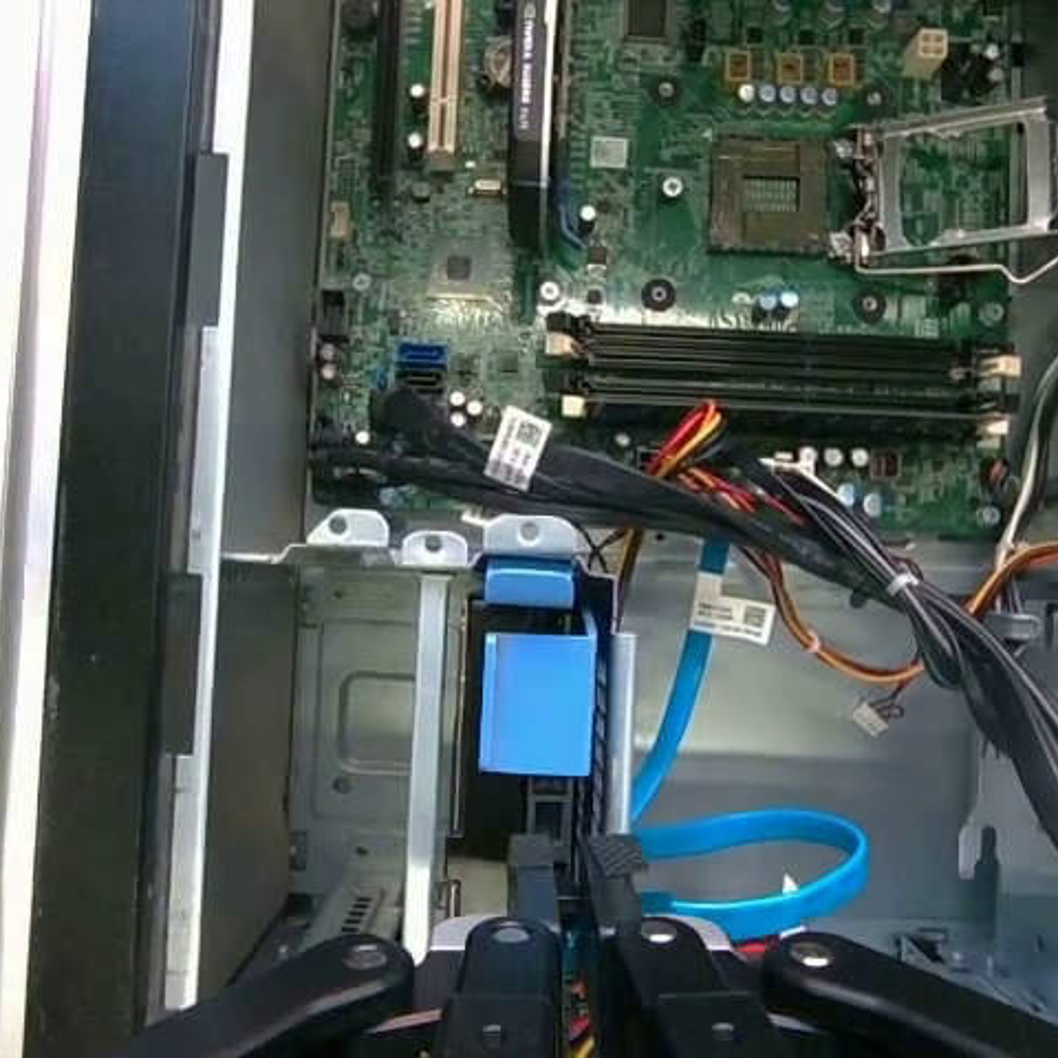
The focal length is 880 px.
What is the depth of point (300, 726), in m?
0.319
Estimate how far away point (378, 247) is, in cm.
31.2
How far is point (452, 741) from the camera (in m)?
0.171
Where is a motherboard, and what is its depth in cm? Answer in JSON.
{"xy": [598, 203], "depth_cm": 31.2}
